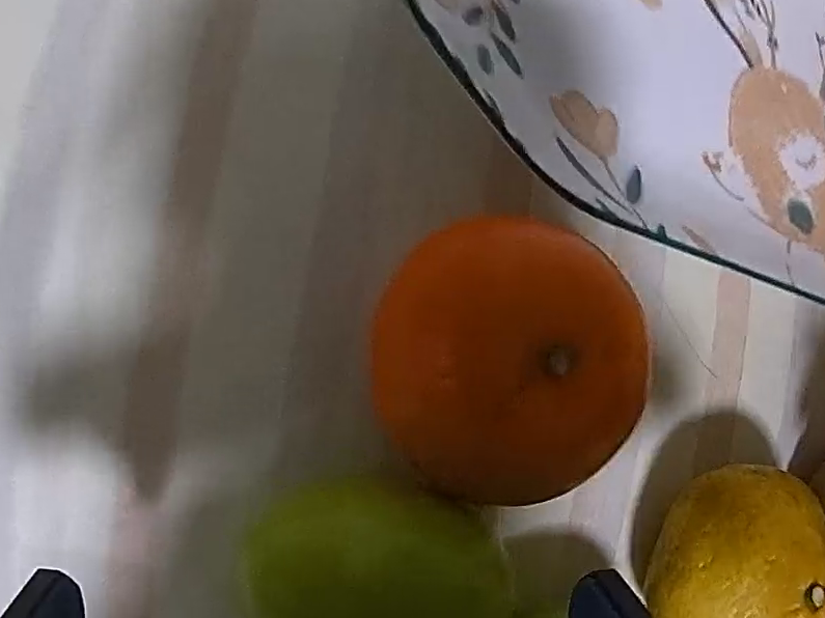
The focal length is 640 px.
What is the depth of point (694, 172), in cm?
15.2
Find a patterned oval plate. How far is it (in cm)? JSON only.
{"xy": [684, 51], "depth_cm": 15.2}
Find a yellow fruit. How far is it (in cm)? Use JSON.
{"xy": [742, 570], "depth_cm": 12.5}
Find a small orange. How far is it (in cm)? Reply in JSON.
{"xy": [505, 337], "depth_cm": 11.2}
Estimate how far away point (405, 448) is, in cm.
13.0
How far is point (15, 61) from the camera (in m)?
0.148
